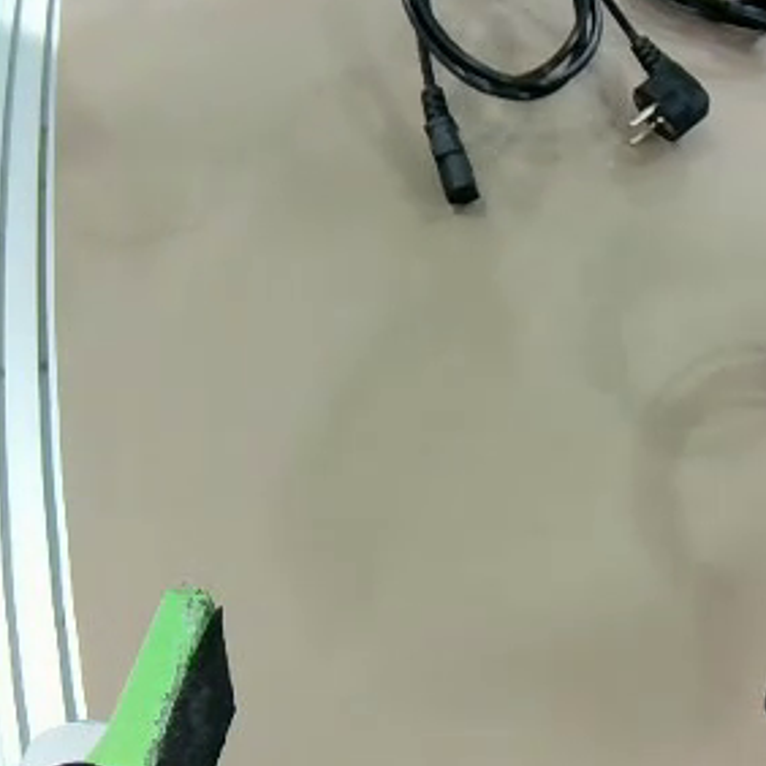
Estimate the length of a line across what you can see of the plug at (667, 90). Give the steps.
True span ≈ 3.7 cm
Opposite edges: (636, 90), (704, 90)
Span in pixels = 704 - 636 = 68 px
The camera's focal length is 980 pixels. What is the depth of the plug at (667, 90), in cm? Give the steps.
Distance from the camera = focal length · true span / span in pixels = 980 · 3.7 / 68 = 53.3 cm
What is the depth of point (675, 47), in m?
0.56
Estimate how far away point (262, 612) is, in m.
0.39
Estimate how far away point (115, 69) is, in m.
0.52
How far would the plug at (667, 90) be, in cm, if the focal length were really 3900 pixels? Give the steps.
Distance from the camera = focal length · true span / span in pixels = 3900 · 3.7 / 68 = 212.2 cm
